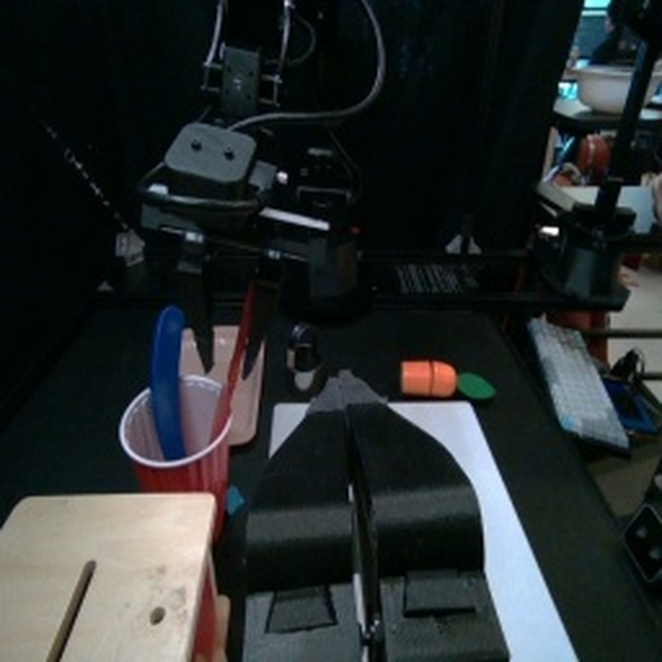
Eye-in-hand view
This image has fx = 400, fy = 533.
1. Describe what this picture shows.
A robot's black gripper reaches over a dark table holding a red cup with utensils in it, a wooden box, a white sheet or board and an orange and green toy, with another robot arm behind.
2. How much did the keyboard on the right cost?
The photo can't tell me that.
3. Which of these two is further from the camera: point (358,34), point (184,275)?
Point (358,34).
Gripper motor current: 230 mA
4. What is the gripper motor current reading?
230 mA
5. Which is the more faraway one, point (205,484) or point (231,215)?
Point (205,484).
6. in the picture how much farther away the spot located at (200,435) is than point (234,619)
2.1 inches.
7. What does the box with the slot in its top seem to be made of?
It seems to be made of light-coloured wood.
